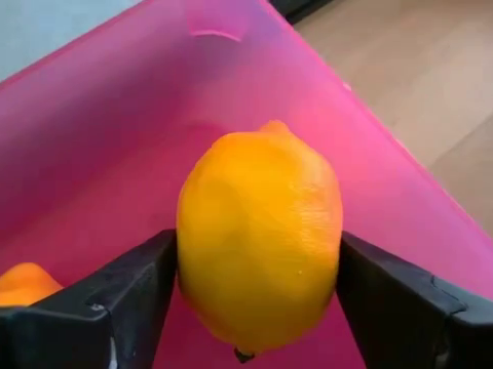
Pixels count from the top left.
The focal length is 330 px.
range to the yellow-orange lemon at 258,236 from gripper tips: 2.7 centimetres
